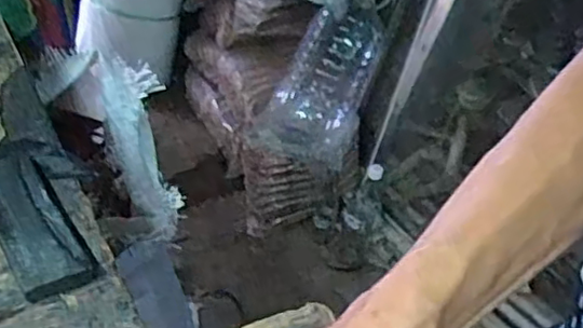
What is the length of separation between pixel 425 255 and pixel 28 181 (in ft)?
1.20

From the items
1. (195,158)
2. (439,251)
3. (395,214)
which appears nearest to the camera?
(439,251)

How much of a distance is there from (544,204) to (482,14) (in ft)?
4.78

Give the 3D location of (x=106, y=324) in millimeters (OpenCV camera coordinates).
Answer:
(-131, 113, 486)

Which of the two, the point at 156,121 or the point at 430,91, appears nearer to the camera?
the point at 430,91

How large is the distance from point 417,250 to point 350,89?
139.8 centimetres

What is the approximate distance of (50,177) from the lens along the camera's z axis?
59.5cm

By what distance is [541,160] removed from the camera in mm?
358

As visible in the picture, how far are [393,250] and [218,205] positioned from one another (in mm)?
457

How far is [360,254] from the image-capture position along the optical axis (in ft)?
5.67

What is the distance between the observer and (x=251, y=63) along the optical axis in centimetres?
186.5

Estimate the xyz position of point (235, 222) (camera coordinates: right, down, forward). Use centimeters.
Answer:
(-13.7, 14.5, 171.4)

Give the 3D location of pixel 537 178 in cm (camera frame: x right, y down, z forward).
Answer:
(12.1, 0.7, 35.3)

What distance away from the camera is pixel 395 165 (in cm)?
185.2

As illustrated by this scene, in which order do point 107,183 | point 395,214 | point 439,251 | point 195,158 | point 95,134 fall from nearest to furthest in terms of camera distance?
point 439,251
point 107,183
point 95,134
point 395,214
point 195,158

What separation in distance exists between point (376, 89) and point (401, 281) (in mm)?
1439

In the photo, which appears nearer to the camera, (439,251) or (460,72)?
(439,251)

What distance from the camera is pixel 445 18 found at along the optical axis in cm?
165.3

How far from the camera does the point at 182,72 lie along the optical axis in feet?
7.01

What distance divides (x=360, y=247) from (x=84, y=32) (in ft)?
3.71

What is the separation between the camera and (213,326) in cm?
156.8

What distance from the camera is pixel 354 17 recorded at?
171.7cm

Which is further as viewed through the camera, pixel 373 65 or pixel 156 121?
pixel 156 121
